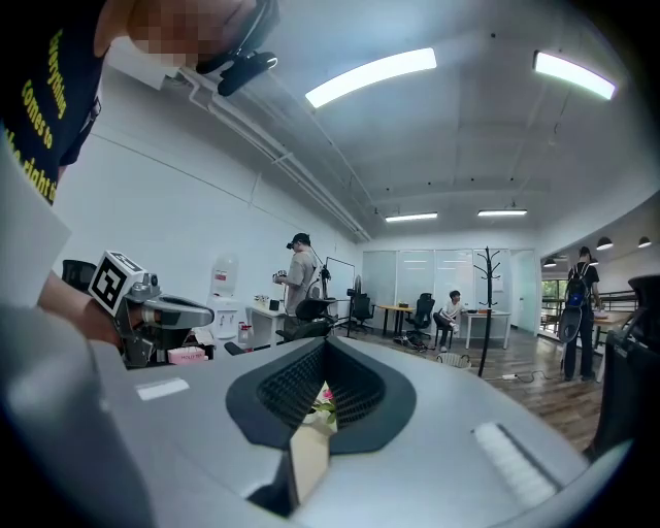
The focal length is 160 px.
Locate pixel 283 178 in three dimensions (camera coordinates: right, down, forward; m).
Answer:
(-0.803, -1.463, 2.523)

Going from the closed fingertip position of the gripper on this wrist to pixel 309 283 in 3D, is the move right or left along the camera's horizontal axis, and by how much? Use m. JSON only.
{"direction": "left", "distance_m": 0.179}

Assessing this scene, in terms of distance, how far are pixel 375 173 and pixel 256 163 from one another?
259.8 centimetres

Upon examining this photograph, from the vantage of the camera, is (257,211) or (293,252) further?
(293,252)

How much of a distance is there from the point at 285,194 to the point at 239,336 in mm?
2328

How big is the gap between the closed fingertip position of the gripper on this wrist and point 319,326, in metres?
0.808

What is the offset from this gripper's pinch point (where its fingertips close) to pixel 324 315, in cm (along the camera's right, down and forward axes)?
(-1.9, 29.9, 87.7)

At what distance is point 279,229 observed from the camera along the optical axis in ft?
8.204

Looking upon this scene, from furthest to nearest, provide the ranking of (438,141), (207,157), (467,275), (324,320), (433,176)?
(467,275) > (433,176) > (438,141) > (207,157) > (324,320)

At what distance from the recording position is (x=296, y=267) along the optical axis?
149.6cm

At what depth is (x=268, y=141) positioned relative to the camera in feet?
5.215

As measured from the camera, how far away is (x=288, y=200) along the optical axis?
2654 millimetres

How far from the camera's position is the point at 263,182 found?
217.4cm

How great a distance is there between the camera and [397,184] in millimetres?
3510

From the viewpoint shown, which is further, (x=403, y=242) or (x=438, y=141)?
(x=403, y=242)

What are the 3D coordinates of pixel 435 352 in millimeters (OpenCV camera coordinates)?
(2063, 1752, 2391)

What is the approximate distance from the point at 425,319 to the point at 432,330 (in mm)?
542

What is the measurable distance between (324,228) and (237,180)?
7.069 feet

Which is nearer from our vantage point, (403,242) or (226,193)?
(226,193)

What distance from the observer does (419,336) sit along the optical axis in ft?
10.792

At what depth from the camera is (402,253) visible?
4.405m

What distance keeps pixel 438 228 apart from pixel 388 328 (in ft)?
10.682

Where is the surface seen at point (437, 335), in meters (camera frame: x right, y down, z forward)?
(2.473, 1.687, 2.898)

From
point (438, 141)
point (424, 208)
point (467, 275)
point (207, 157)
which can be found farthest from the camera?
point (424, 208)

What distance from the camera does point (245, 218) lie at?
197.0 centimetres

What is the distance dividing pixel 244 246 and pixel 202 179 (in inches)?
39.56

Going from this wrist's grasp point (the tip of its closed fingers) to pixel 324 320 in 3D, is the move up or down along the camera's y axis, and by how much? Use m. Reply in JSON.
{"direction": "down", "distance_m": 0.303}
